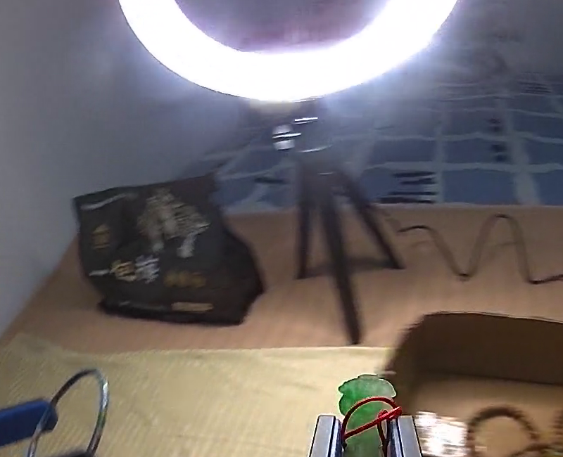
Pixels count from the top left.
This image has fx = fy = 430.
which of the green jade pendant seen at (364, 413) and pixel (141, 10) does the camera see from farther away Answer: Pixel (141, 10).
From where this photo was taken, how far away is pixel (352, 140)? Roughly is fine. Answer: 87 cm.
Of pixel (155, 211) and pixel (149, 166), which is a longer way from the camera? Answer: Pixel (149, 166).
